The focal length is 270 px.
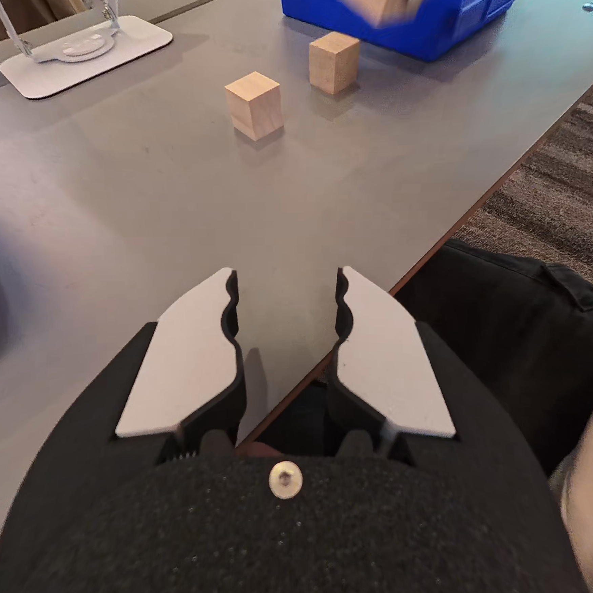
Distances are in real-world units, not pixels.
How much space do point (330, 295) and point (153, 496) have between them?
15.4 centimetres

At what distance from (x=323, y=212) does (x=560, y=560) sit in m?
0.21

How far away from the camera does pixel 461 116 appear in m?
0.27

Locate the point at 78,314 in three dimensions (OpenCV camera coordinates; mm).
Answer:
(-158, 13, 193)

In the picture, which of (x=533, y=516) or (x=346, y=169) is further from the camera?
(x=346, y=169)

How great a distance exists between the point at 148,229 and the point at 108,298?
6.7 cm

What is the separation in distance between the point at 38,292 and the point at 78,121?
24.1 centimetres

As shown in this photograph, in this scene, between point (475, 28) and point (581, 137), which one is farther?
point (581, 137)

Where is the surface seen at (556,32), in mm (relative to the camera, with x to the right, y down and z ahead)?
(322, -329, 340)

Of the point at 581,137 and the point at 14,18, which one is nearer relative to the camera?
the point at 14,18

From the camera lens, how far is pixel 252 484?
1.93 inches

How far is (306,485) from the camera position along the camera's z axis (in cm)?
4.9

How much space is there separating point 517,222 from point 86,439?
1.44 meters

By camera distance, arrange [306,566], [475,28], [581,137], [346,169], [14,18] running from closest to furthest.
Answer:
[306,566]
[346,169]
[475,28]
[14,18]
[581,137]

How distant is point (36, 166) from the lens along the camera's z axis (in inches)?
10.91

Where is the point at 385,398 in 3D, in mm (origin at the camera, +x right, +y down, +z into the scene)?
(22, 25, 68)

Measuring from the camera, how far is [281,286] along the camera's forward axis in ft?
0.64

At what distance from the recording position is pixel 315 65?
0.30 metres

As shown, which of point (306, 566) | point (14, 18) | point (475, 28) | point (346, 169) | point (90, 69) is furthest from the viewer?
point (14, 18)

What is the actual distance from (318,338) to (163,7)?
670 mm

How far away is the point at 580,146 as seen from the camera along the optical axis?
4.234ft

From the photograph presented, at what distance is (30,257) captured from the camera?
0.723 feet

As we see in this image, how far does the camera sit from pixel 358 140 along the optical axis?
26.6 cm
